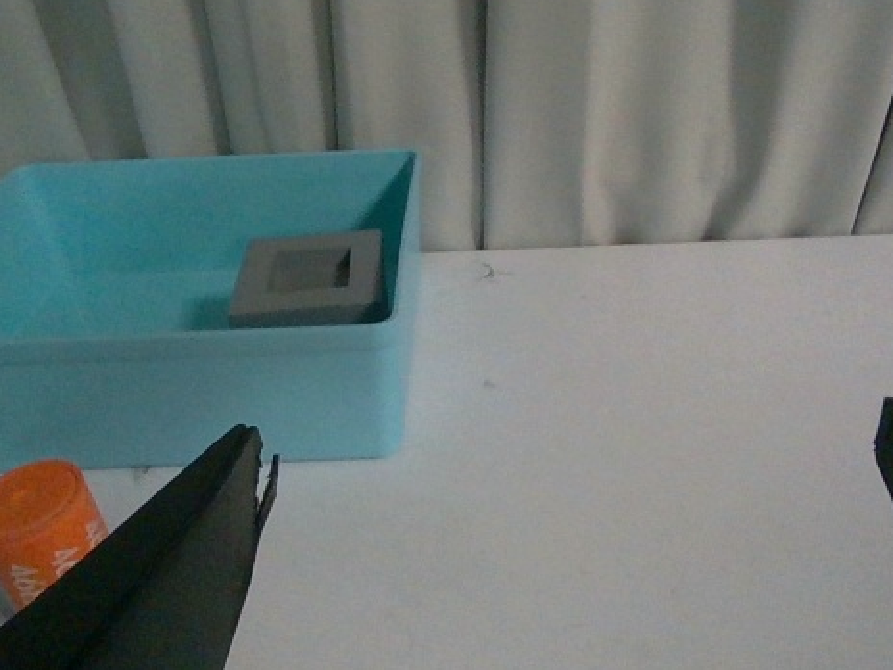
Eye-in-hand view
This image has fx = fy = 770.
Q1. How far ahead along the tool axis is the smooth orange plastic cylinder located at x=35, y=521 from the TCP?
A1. About 5.6 inches.

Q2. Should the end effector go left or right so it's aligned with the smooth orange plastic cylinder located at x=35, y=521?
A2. That's left.

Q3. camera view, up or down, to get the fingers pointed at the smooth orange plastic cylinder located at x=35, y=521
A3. Down, in its own frame.

